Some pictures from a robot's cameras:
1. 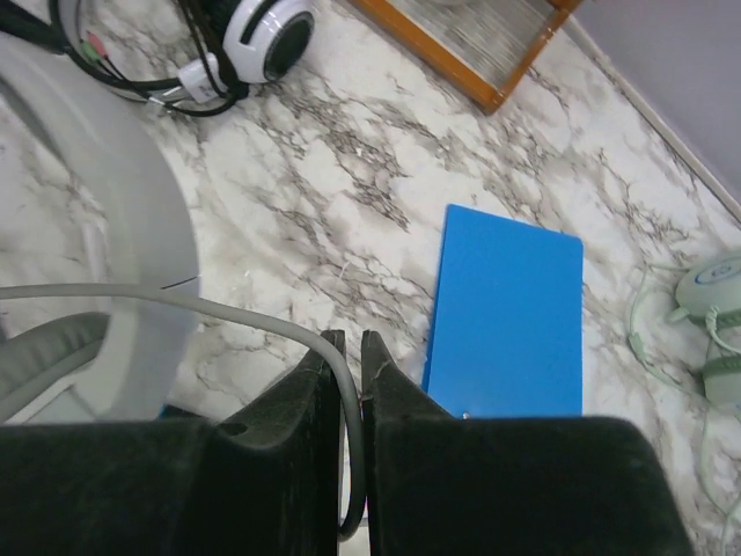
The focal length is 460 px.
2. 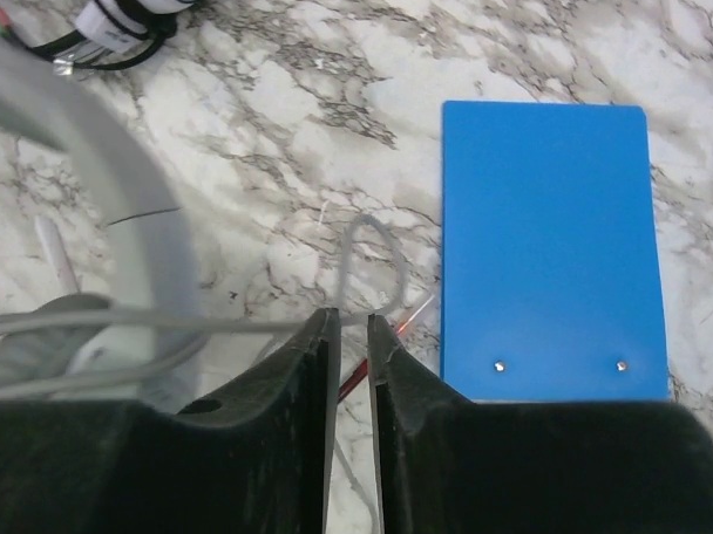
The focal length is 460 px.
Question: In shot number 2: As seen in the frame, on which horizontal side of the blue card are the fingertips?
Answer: left

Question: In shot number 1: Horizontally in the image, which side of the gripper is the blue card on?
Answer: right

